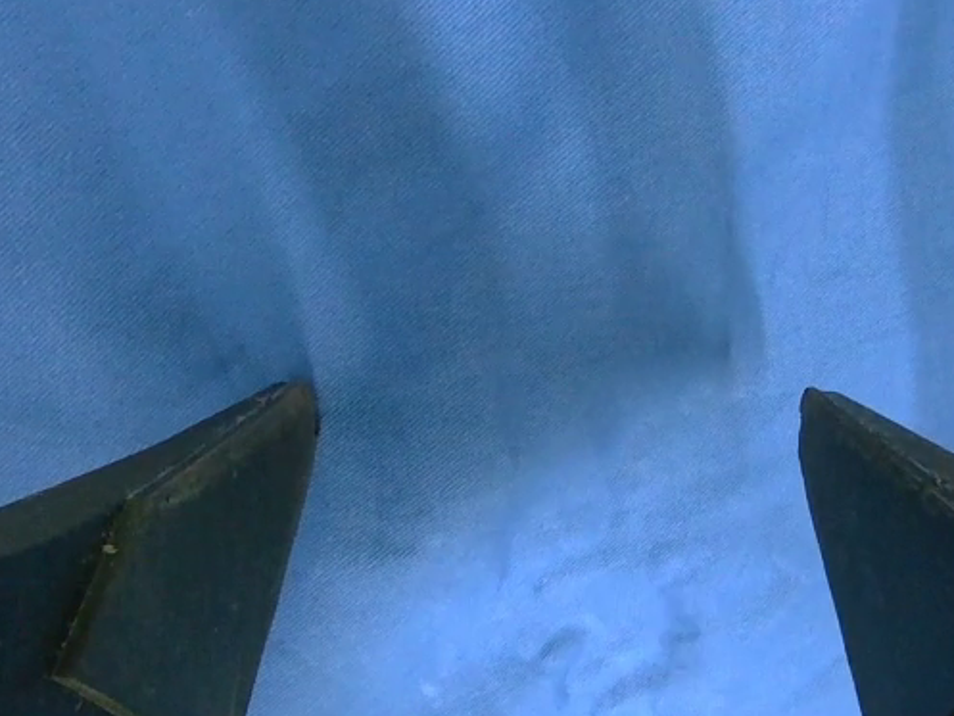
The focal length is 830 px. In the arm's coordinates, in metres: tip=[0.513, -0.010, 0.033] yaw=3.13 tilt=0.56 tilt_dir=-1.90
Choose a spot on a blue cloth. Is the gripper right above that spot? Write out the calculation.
Blue cloth: at (576, 139)
Going straight down, the gripper lands at: (546, 382)
Offset right in the picture ≈ 0.004 m
Offset up in the picture ≈ 0.046 m
Picture right, in the arm's axes = (cos(yaw), sin(yaw)) = (cos(3.13), sin(3.13)) = (-1.000, 0.012)
Picture up, in the arm's axes = (-sin(yaw), cos(yaw)) = (-0.012, -1.000)
Move = offset right × picture right + offset up × picture up = 0.004 × (-1.000, 0.012) + 0.046 × (-0.012, -1.000) = (-0.005, -0.046) m
New position = tip + move = (0.513, -0.010) + (-0.005, -0.046) = (0.508, -0.056) m
Distance to move = √((-0.005)² + (-0.046)²) = 0.046 m
Lined up (within 0.02 m)? 0.046 ≥ 0.02, so no
